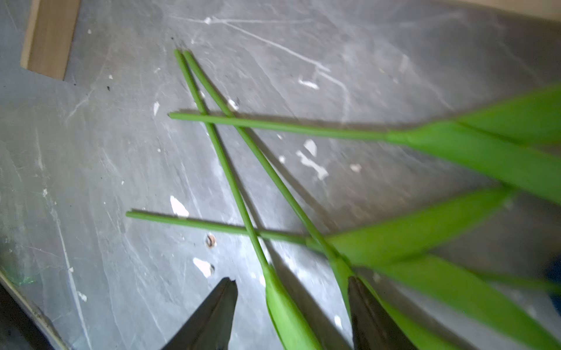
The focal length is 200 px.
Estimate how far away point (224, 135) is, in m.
0.148
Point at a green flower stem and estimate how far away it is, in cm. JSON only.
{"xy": [365, 135], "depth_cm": 12.1}
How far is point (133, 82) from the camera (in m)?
0.171
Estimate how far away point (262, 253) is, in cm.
13.9
